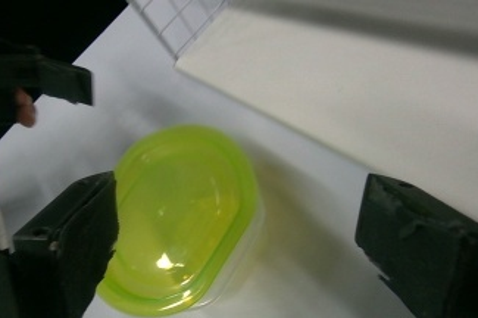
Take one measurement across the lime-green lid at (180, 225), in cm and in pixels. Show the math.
Actual span: about 9.7 cm
Edge pixels: (167, 313), (195, 125)
Span in the image = sqrt((195 - 167)^2 + (313 - 125)^2) = 190 px
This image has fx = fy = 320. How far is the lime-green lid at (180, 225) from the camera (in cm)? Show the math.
Depth = focal length * actual span / span in the image = 320 * 9.7 / 190 = 16.3 cm
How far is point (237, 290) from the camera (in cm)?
18.9
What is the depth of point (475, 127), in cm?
15.4
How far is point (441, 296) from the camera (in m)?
0.066
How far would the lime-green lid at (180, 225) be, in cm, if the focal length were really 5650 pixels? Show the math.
Depth = focal length * actual span / span in the image = 5650 * 9.7 / 190 = 288.4 cm
